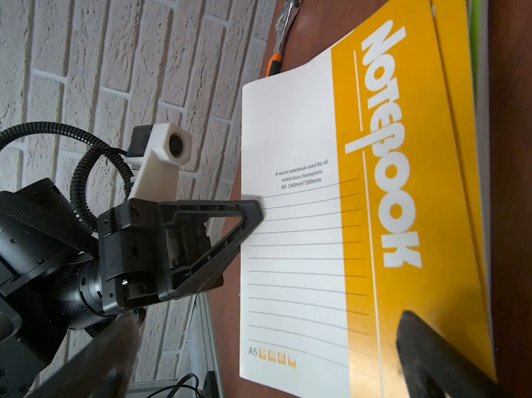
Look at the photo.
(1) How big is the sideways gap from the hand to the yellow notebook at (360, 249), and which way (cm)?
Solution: right: 5.0 centimetres
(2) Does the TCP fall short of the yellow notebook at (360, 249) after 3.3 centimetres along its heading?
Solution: yes
